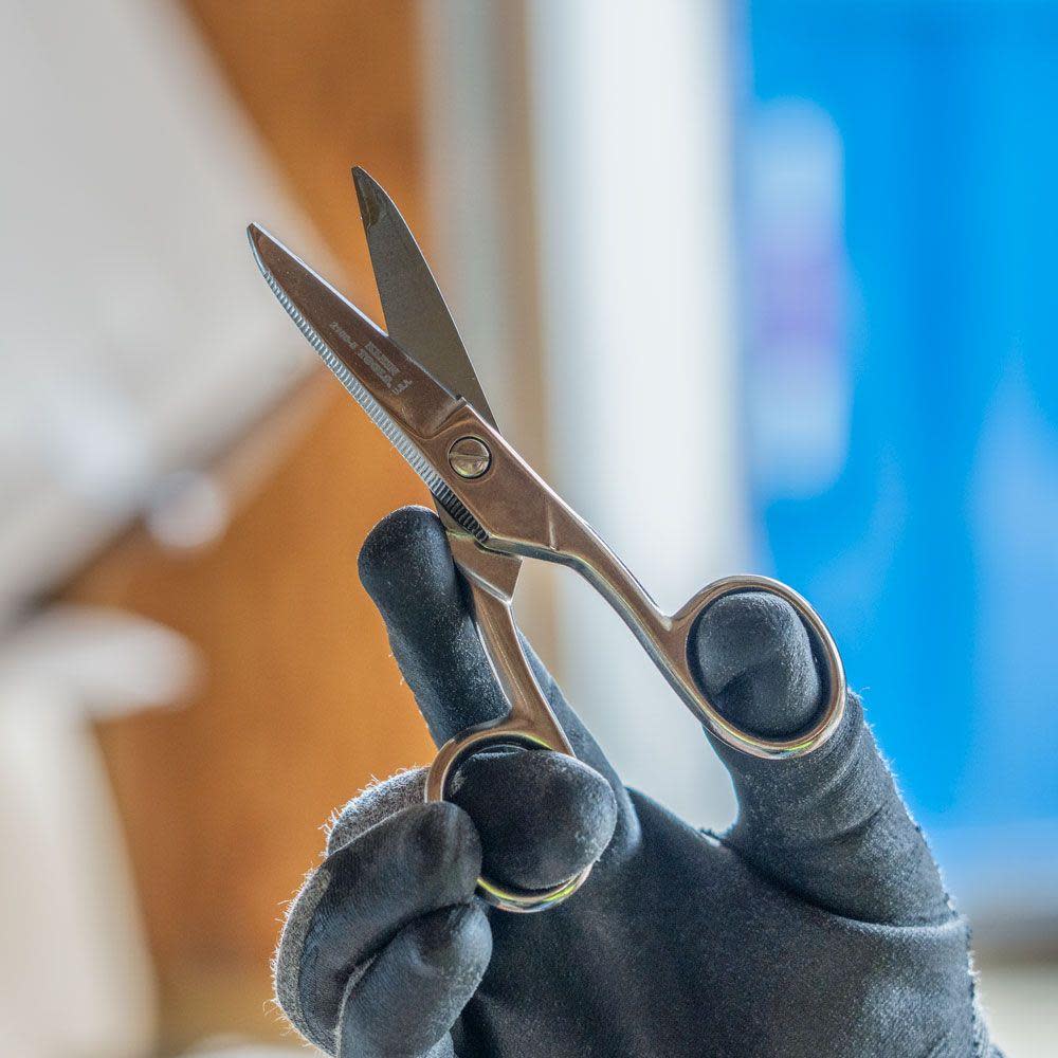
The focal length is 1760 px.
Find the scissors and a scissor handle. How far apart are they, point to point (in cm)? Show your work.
Scissors: pixel (497, 507), depth: about 34.2 cm
Scissor handle: pixel (505, 732), depth: about 33.0 cm
Offset across the image: about 4.2 cm
Depth offset = 34.2 - 33.0 = 1.2 cm
Total distance = sqrt(offset across the image^2 + depth offset^2) = sqrt(4.2^2 + 1.2^2) = 4.4 cm
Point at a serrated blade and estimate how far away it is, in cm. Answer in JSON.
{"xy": [365, 364], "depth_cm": 34.3}
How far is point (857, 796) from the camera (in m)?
0.351
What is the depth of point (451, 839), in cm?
30.3
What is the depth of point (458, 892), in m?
0.304
